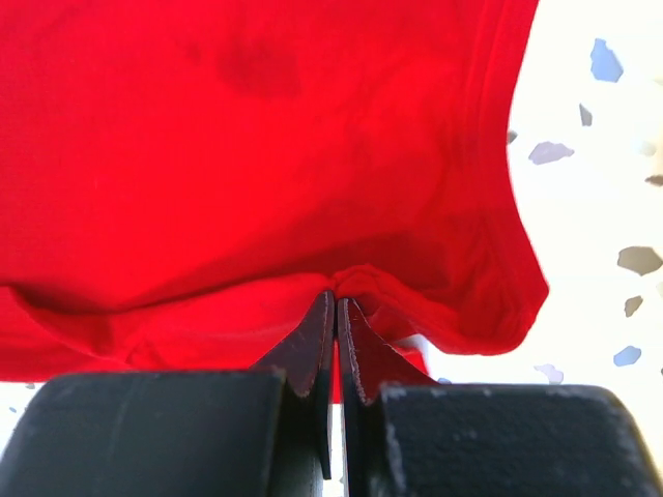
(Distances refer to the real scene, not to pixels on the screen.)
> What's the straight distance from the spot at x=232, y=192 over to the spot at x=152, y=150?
56mm
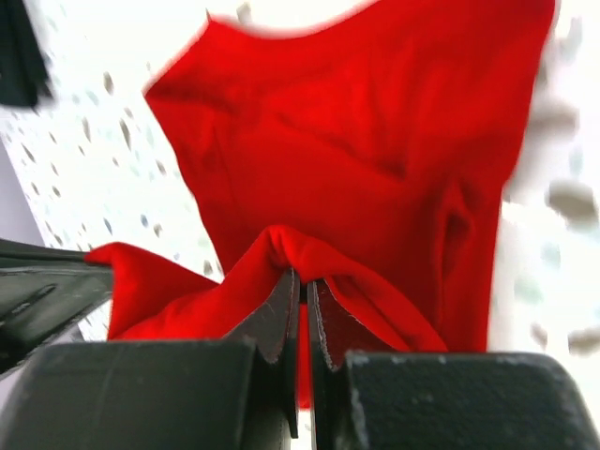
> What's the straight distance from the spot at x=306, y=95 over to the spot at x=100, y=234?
371mm
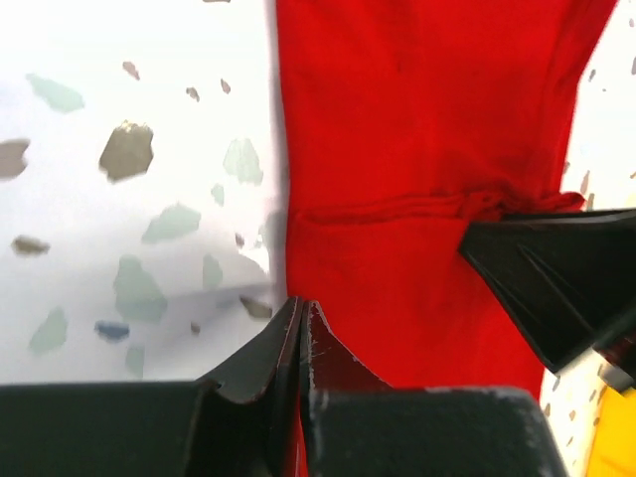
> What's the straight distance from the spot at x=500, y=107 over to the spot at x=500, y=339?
146mm
